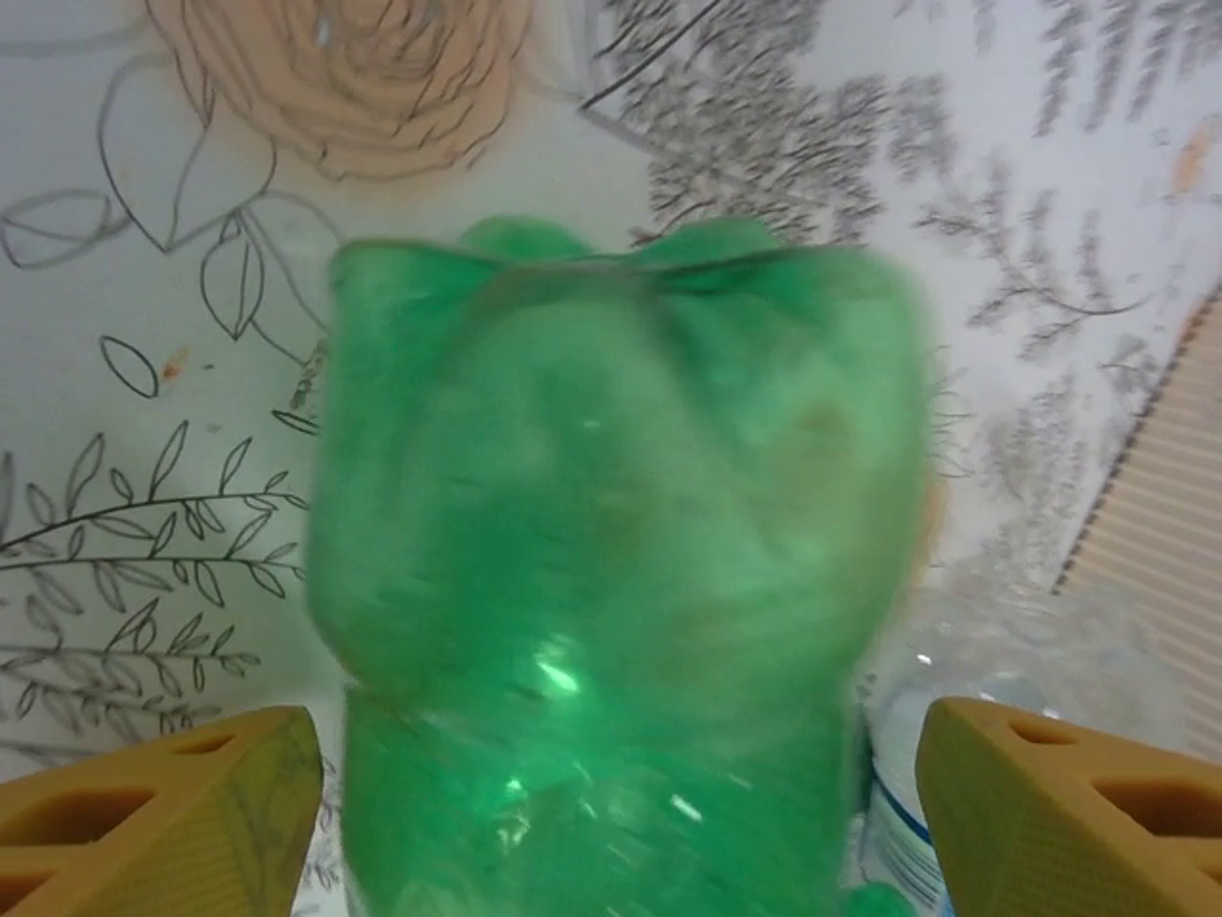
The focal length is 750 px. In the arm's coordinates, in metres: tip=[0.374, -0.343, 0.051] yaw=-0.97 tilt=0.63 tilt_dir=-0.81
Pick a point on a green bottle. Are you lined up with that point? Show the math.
Green bottle: pixel (537, 402)
Going straight down, the gripper lands at: (500, 627)
Offset right in the image ≈ 0.001 m
Offset up in the image ≈ 0.040 m
Image right, in the arm's axes = (cos(yaw), sin(yaw)) = (cos(-0.97), sin(-0.97)) = (0.565, -0.825)
Image up, in the arm's axes = (-sin(yaw), cos(yaw)) = (0.825, 0.565)
Move = offset right × image right + offset up × image up = 0.001 × (0.565, -0.825) + 0.040 × (0.825, 0.565) = (0.034, 0.022) m
New position = tip + move = (0.374, -0.343) + (0.034, 0.022) = (0.408, -0.321) m
Length of the move = √(0.034² + 0.022²) = 0.040 m
Lined up (within 0.02 m)? 0.040 ≥ 0.02, so no
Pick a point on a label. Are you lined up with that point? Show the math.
Label: pixel (898, 849)
Going straight down, the gripper lands at: (500, 627)
Offset right in the image ≈ 0.086 m
Offset up in the image ≈ -0.082 m
Image right, in the arm's axes = (cos(yaw), sin(yaw)) = (cos(-0.97), sin(-0.97)) = (0.565, -0.825)
Image up, in the arm's axes = (-sin(yaw), cos(yaw)) = (0.825, 0.565)
Move = offset right × image right + offset up × image up = 0.086 × (0.565, -0.825) + (-0.082) × (0.825, 0.565) = (-0.019, -0.117) m
New position = tip + move = (0.374, -0.343) + (-0.019, -0.117) = (0.355, -0.460) m
Length of the move = √((-0.019)² + (-0.117)²) = 0.119 m
Lined up (within 0.02 m)? 0.119 ≥ 0.02, so no
